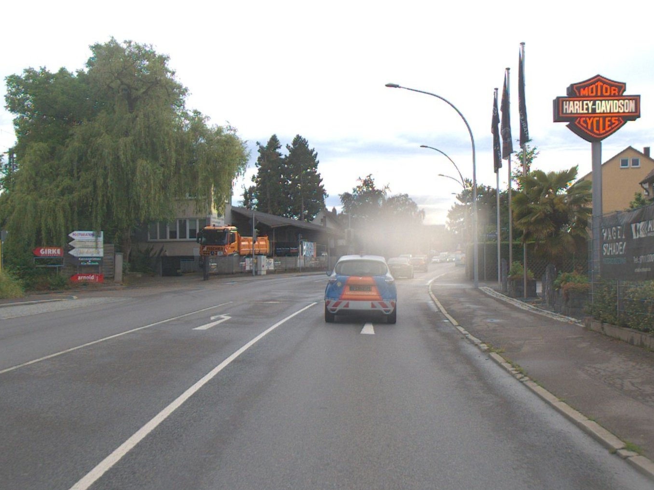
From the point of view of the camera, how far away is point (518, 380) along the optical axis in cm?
956

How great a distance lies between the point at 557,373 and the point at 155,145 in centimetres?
4051

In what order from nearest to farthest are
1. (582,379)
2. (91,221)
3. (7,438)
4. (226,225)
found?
(7,438) → (582,379) → (91,221) → (226,225)

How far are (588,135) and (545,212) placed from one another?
6018 millimetres

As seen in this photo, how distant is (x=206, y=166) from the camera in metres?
48.4

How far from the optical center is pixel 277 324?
1661 centimetres

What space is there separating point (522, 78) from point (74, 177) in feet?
95.9

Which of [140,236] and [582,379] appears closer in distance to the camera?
[582,379]

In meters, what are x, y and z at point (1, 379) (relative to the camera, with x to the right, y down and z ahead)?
(-3.72, 1.47, 8.98)

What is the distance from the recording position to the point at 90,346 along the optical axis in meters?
12.4

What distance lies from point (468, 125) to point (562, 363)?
2479 centimetres

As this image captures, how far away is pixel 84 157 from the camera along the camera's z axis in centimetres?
4598

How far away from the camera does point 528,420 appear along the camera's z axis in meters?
7.31

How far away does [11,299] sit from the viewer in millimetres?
25695

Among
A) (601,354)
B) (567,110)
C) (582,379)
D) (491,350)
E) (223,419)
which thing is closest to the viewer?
(223,419)

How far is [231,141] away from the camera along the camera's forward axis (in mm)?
50901

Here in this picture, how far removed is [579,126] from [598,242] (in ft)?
12.8

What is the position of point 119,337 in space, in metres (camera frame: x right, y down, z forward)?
(-3.66, 1.56, 13.80)

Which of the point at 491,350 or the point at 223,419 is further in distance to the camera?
the point at 491,350

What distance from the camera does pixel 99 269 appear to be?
45.2 m

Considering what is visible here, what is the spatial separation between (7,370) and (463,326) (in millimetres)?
9629

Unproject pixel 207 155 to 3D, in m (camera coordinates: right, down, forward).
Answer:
(-7.28, -5.22, 48.03)

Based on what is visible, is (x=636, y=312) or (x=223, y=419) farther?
(x=636, y=312)
